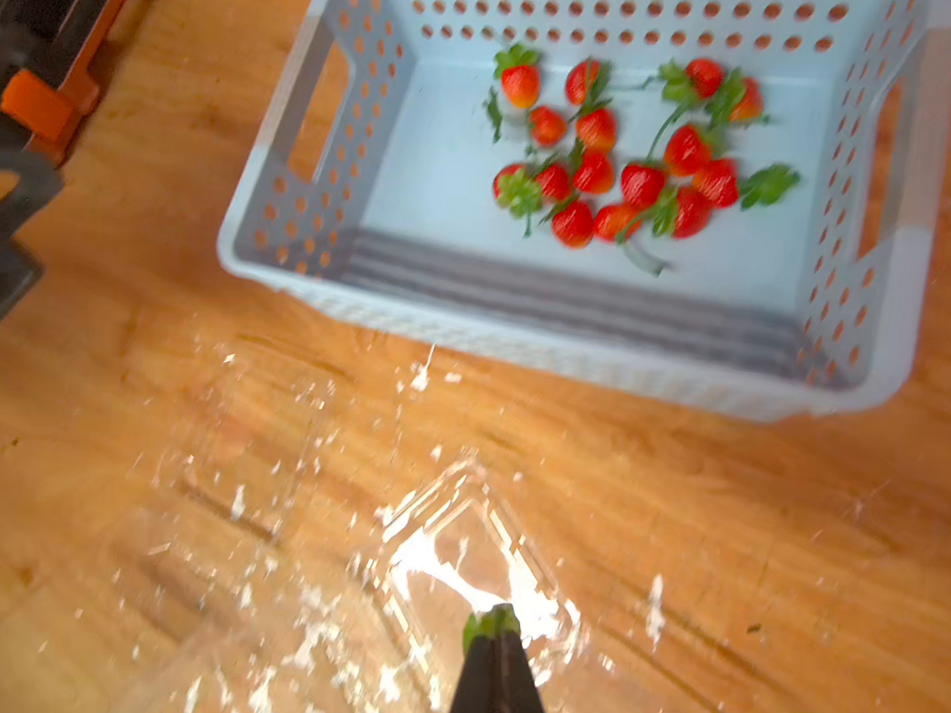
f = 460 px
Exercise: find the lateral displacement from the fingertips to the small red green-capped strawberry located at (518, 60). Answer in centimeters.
Around 0.9 centimeters right.

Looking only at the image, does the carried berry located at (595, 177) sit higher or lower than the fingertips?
The carried berry located at (595, 177) is higher in the image.

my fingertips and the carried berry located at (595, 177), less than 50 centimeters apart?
yes

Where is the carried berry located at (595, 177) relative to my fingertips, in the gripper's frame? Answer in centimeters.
In the end effector's own frame, reaching the carried berry located at (595, 177) takes a move of 5.4 centimeters right, 7.7 centimeters up and 23.5 centimeters forward.

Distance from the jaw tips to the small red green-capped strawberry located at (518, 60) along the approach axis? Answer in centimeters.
The small red green-capped strawberry located at (518, 60): 29.0 centimeters.

